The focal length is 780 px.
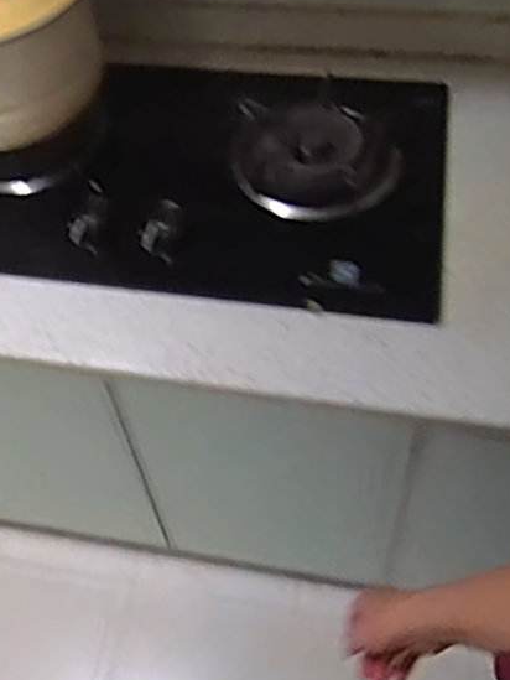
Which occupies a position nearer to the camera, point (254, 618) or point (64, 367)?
point (64, 367)

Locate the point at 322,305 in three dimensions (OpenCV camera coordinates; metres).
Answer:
(0.073, -0.039, 0.852)

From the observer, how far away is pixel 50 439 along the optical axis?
123.8 centimetres

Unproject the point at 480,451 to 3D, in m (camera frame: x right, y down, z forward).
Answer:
(0.250, 0.121, 0.897)

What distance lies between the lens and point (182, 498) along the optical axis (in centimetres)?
120.3

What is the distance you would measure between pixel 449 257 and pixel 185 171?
32.7cm

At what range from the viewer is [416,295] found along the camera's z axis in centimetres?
86.2

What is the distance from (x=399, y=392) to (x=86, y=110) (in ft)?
1.645

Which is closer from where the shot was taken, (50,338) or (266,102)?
(50,338)

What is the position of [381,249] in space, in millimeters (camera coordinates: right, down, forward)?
(142, -103, 879)

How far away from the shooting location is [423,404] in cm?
80.5

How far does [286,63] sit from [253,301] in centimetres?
46.4

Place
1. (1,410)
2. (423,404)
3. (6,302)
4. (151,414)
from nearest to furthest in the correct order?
(423,404), (6,302), (151,414), (1,410)

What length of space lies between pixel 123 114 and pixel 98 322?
0.268 m

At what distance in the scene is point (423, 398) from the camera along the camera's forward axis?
2.655 ft

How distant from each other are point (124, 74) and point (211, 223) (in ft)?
0.753

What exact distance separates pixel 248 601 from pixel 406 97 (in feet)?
2.867

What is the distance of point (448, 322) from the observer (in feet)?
2.790

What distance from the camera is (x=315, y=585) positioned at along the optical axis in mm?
1380

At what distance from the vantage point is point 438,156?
101.7 cm

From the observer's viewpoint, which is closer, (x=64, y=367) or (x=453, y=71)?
(x=64, y=367)

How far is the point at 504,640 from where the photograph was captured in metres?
0.566

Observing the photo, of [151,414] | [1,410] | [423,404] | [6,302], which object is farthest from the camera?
[1,410]
